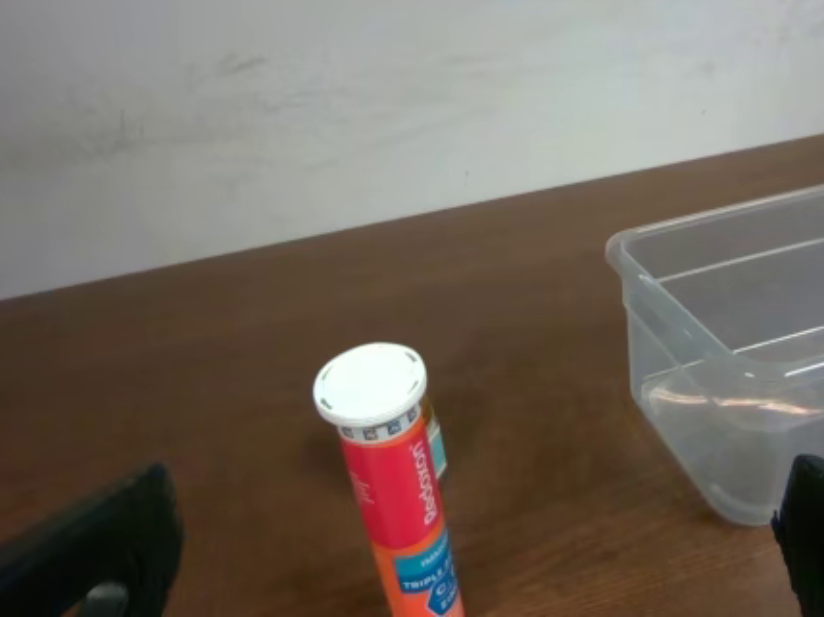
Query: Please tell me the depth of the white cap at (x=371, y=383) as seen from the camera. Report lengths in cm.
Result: 18.3 centimetres
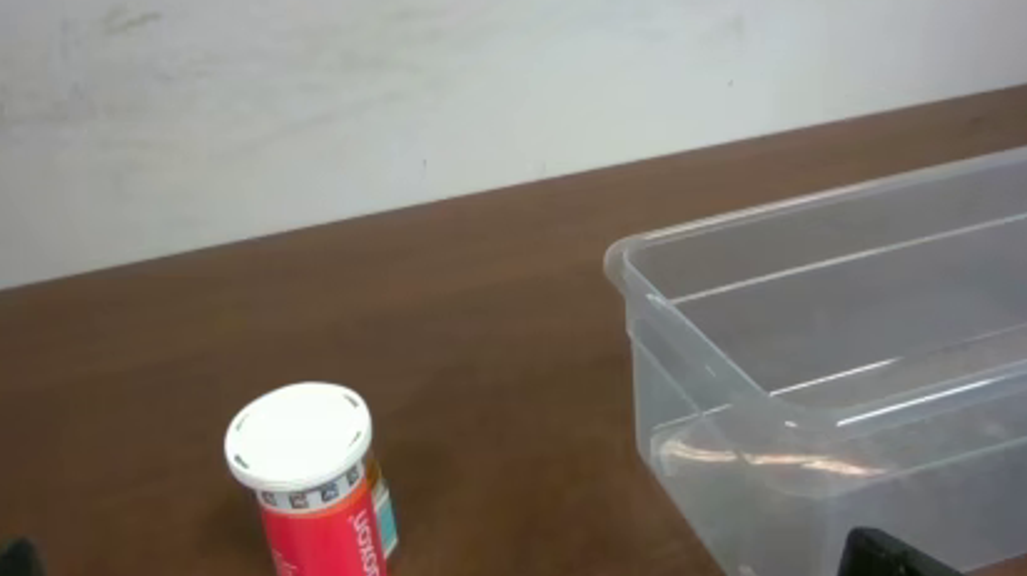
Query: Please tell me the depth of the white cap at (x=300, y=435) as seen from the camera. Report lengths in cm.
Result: 18.3 centimetres
